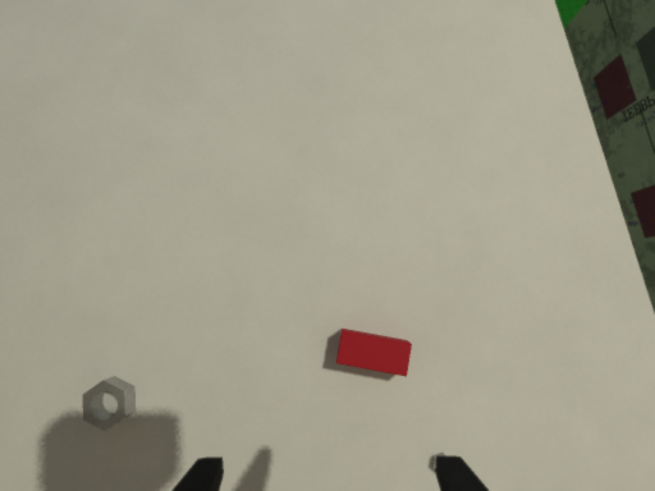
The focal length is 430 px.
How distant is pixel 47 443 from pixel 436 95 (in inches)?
13.09

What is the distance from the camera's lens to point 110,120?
292 millimetres

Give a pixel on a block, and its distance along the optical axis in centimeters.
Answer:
(374, 352), 24.8 centimeters

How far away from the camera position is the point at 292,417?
0.874 ft

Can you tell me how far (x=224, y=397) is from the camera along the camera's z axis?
0.270 meters

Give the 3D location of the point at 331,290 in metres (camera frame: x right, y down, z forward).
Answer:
(0.003, 0.029, 0.273)

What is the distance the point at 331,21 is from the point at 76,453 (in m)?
0.324

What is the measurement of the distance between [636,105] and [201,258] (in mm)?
741

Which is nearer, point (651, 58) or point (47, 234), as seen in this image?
point (47, 234)

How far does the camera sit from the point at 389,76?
0.939 feet

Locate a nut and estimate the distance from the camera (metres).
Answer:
[97, 407], 0.266 metres

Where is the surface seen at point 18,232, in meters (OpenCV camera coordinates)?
(-0.204, -0.009, 0.287)

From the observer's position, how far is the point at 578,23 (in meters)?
0.777

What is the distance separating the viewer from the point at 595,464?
0.256m

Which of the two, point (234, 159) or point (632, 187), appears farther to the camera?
point (632, 187)

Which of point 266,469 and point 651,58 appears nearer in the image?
point 266,469

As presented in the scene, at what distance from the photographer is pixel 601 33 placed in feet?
2.385

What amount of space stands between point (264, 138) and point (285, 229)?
0.205 feet

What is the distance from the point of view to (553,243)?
0.270 meters
